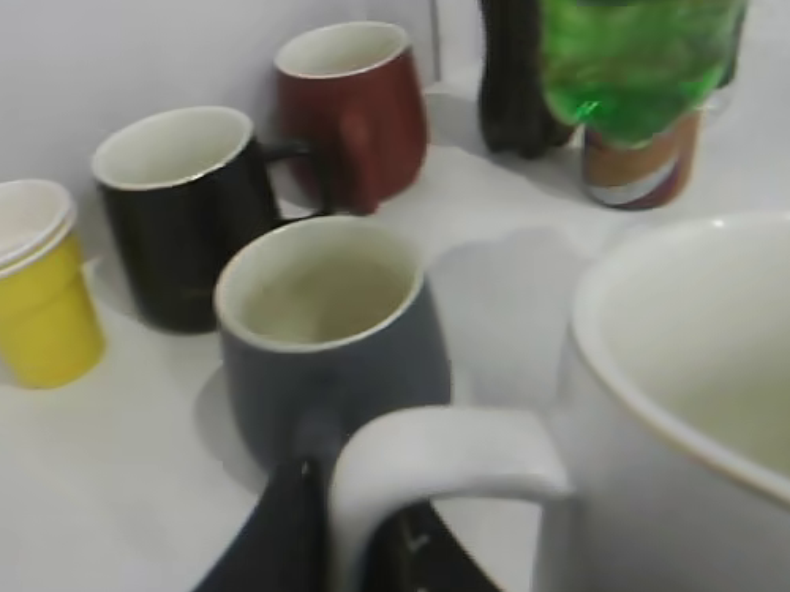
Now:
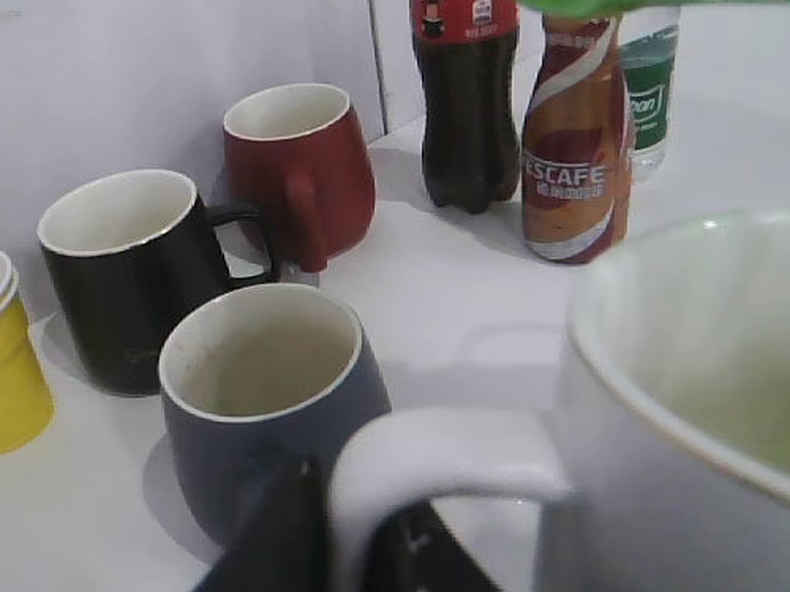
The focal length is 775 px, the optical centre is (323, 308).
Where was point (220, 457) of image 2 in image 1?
[277, 385]
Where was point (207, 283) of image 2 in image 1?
[259, 221]
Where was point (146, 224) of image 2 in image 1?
[200, 160]
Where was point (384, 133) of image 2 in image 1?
[436, 80]
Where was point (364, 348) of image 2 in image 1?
[424, 281]
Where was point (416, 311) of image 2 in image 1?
[469, 256]
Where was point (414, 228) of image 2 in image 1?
[468, 173]
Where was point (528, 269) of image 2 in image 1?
[587, 214]
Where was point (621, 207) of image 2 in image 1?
[686, 153]
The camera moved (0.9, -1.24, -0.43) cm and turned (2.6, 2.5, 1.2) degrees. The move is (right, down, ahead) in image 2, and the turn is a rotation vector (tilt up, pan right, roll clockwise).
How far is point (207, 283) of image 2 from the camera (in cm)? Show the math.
Same point in image 1: (259, 221)
Lens distortion: small
With the camera's turn undone = (259, 221) rotated by (-2.6, -2.5, -1.2) degrees = (224, 258)
Shift in y = 258 - 283 = -25 px
Pixels from centre = 258 - 308 = -50 px
Depth = (focal length × move down - pixels from centre × move ahead) / shift = (775 × (-1.24) - (-50) × (-0.43)) / (-25) = (-961 - 21.5) / (-25) = -982.5 / (-25) = 39.3 cm
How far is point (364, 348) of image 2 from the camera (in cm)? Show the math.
Same point in image 1: (424, 281)
Lens distortion: small
With the camera's turn undone = (424, 281) rotated by (-2.6, -2.5, -1.2) degrees = (390, 314)
Shift in y = 314 - 348 = -34 px
Pixels from centre = 314 - 308 = 6 px
Depth = (focal length × move down - pixels from centre × move ahead) / shift = (775 × (-1.24) - 6 × (-0.43)) / (-34) = (-961 - (-2.58)) / (-34) = -958.42 / (-34) = 28.2 cm
